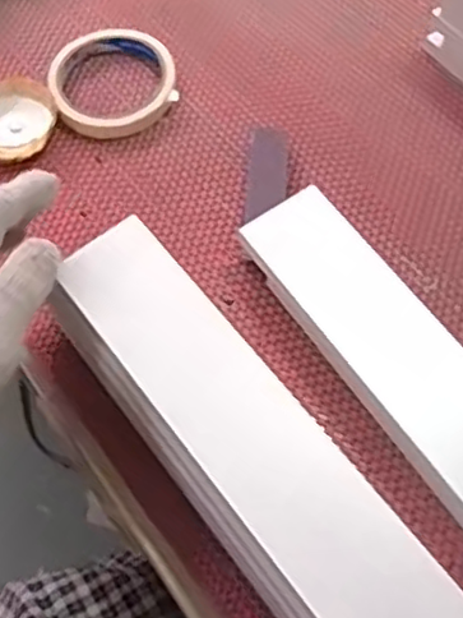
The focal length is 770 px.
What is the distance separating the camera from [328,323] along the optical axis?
0.475 m

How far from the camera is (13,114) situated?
53.2 centimetres

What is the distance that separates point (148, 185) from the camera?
534 mm

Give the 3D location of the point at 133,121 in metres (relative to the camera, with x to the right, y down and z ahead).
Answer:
(-0.071, -0.136, 0.539)

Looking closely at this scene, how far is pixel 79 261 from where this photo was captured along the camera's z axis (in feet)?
1.389

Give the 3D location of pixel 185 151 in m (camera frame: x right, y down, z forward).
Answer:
(-0.034, -0.115, 0.546)

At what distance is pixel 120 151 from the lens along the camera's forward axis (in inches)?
21.24

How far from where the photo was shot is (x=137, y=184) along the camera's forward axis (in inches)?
20.97

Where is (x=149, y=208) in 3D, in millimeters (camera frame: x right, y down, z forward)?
(-57, -71, 527)

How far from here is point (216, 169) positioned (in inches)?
21.24

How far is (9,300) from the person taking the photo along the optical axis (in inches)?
14.24

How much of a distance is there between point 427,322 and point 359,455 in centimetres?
8.7

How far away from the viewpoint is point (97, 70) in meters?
0.559
